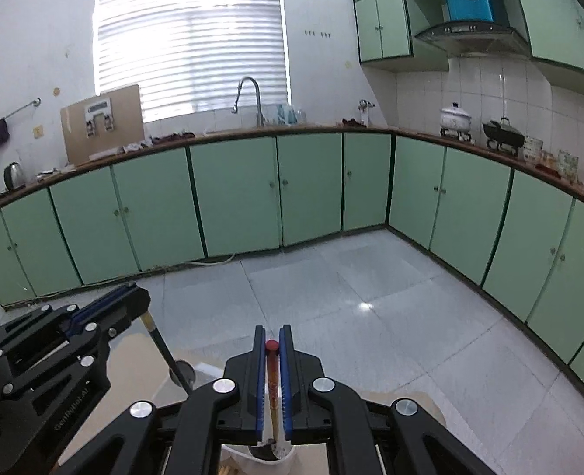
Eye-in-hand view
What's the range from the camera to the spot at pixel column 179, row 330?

Its depth is about 110.9 centimeters.

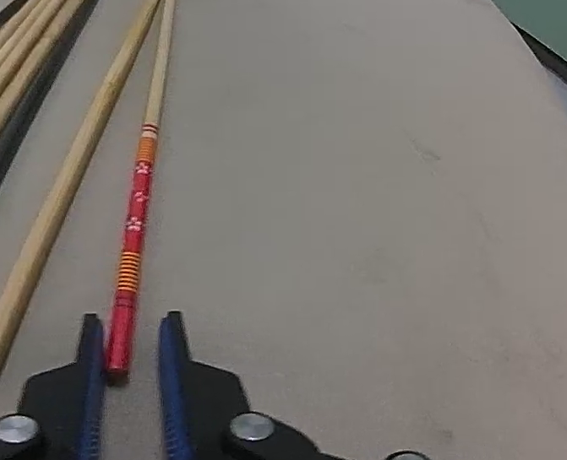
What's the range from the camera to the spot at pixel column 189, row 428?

Its depth is about 8.0 centimeters.

